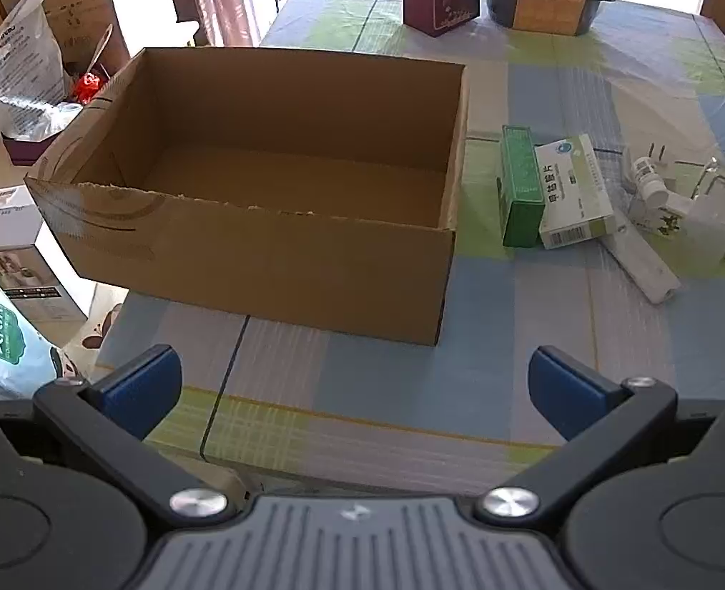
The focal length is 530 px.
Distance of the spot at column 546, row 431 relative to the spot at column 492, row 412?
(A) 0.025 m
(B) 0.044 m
B
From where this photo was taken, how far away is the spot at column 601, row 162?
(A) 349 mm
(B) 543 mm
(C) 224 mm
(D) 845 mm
B
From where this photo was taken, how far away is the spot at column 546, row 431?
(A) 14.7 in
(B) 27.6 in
A
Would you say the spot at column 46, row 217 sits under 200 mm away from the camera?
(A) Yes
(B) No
B
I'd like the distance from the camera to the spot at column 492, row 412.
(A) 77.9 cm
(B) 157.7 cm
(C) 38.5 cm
C
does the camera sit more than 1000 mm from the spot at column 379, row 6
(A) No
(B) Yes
A
